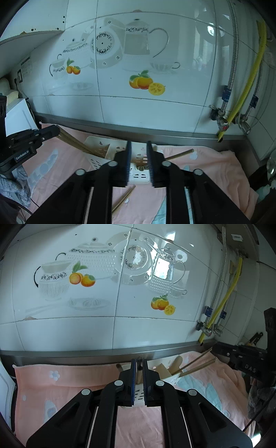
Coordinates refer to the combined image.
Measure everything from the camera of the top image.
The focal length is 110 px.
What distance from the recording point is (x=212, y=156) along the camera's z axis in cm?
32.2

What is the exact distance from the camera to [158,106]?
312mm

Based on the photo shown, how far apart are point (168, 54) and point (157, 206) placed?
0.425 m

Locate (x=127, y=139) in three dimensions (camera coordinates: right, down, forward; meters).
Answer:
(-0.036, 0.078, 0.370)

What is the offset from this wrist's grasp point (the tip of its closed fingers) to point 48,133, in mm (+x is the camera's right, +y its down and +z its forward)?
(-158, -9, 7)

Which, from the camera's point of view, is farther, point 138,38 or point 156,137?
point 156,137

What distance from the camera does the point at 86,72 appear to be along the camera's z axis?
281mm

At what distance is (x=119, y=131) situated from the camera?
362 mm

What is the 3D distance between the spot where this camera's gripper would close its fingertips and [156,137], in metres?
0.231

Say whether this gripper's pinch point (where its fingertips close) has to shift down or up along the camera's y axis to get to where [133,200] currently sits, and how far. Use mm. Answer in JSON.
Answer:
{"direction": "down", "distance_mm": 217}

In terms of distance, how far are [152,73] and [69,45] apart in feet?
0.933

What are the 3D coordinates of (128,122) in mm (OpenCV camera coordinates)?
(-30, 20, 364)

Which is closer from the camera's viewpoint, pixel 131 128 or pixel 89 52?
pixel 89 52

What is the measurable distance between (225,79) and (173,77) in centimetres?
17.0

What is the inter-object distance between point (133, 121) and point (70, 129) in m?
0.275

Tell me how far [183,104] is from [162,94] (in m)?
0.069

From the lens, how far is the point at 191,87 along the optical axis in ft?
0.857

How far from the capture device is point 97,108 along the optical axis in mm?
351

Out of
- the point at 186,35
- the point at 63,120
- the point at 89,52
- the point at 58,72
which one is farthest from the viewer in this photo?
the point at 63,120

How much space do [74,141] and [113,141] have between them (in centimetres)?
11.0

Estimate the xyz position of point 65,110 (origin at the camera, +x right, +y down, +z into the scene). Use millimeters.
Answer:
(-314, -31, 383)

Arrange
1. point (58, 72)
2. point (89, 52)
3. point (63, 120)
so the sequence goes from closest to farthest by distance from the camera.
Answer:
point (89, 52)
point (58, 72)
point (63, 120)

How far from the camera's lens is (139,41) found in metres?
0.217

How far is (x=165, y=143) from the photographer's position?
0.355 m

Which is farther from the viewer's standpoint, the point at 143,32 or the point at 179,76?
the point at 179,76

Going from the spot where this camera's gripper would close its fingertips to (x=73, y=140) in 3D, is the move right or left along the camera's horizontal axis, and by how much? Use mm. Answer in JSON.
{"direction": "left", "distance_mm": 143}

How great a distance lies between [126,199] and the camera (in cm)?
25.3
